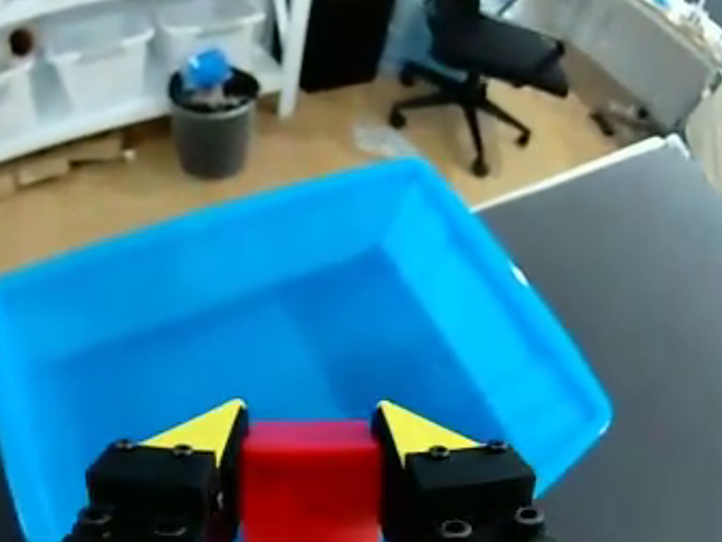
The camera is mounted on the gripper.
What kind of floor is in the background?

The floor in the background is light brown and looks like wood.

How far does the camera sit from pixel <61, 453>? I need it in metres. Digits only.

0.153

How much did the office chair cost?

The photo can't show that.

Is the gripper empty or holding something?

Holding something

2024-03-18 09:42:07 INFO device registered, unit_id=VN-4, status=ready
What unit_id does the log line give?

VN-4

Give the 3D distance separating the red cube seen at <311, 498> and pixel <577, 163>. I need it in metres. Digits only.

1.959

Which sits closer to the camera, the red cube seen at <311, 498> or pixel <187, 54>, in this frame?

red cube seen at <311, 498>

Is the distance from the camera to pixel <577, 163> greater than the distance to pixel <487, 369>? (yes/no)

yes

